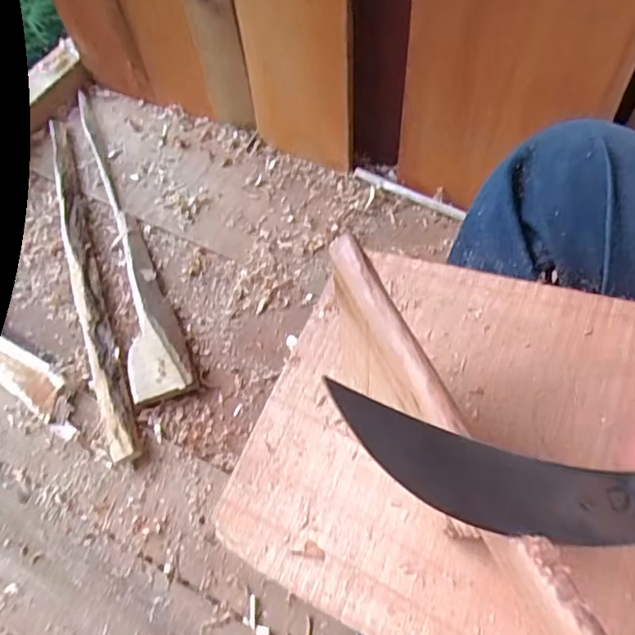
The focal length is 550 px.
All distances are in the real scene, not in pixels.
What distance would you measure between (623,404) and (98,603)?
1.275 feet

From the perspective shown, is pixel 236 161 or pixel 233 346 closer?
pixel 233 346

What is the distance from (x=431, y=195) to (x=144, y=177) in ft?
1.049

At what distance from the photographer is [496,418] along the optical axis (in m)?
0.278

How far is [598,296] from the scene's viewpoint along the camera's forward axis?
0.293 metres

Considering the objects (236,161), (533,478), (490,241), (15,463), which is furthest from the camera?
(236,161)

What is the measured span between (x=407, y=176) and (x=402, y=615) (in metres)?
0.419

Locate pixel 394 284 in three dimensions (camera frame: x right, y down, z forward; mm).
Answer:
(48, -20, 338)

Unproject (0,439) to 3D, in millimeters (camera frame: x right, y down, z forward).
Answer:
(-278, 107, 483)

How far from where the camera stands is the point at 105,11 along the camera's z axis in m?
0.580

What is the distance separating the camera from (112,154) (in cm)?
64.3

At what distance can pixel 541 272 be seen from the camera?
323 mm

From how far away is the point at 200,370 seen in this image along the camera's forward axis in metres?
0.505

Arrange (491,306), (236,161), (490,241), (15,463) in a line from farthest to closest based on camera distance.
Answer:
(236,161), (15,463), (490,241), (491,306)

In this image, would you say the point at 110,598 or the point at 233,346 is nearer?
the point at 110,598

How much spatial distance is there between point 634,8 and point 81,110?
0.586m

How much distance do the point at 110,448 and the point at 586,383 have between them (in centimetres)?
36.8

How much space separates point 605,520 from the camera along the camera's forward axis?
162 mm

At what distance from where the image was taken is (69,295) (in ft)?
1.805

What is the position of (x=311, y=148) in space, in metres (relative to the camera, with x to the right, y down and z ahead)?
(-0.007, -0.183, 0.597)

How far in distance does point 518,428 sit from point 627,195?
5.98 inches

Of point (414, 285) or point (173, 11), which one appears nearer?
point (414, 285)

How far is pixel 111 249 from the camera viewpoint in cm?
57.8
